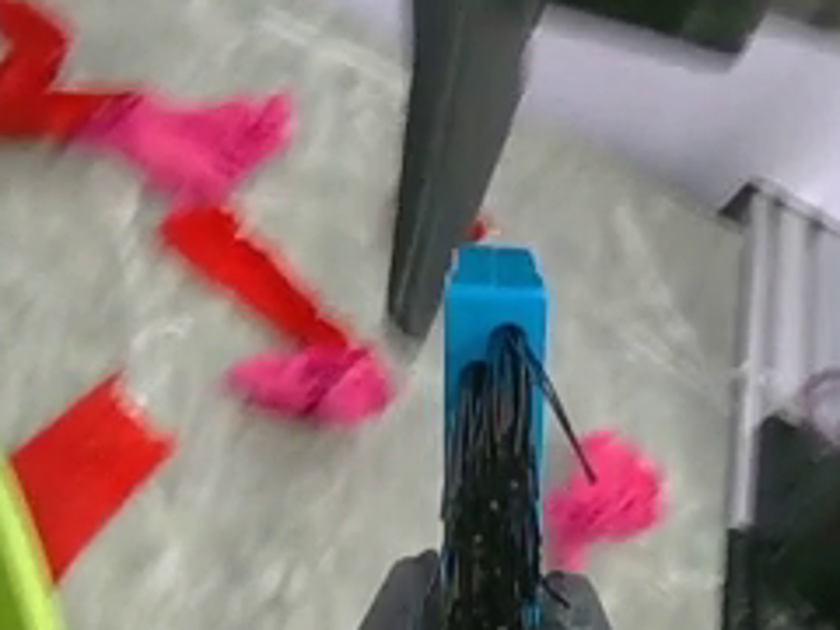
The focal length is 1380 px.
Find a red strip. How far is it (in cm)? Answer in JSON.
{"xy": [99, 449], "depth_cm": 52.9}
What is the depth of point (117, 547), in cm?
51.5
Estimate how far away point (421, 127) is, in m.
0.21
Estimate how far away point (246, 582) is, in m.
0.53
